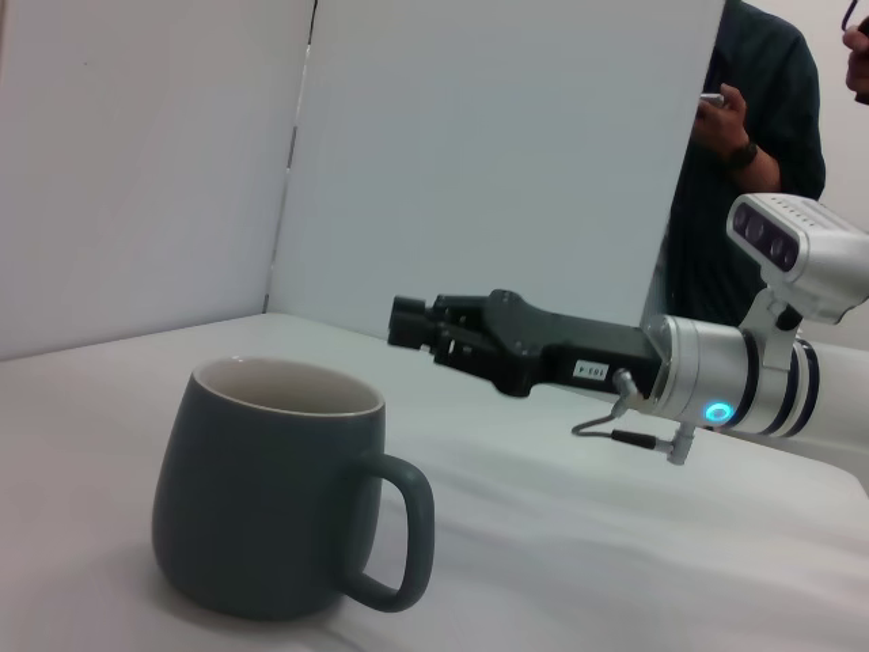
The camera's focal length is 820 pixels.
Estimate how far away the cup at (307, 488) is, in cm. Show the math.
Physical span: about 11.2 cm
Opposite edges: (158, 488), (429, 488)
Span in pixels = 429 - 158 = 271 px
Depth = focal length * physical span / span in pixels = 820 * 11.2 / 271 = 33.9 cm
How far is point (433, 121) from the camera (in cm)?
85.9
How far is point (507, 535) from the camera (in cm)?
45.8
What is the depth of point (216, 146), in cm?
76.5
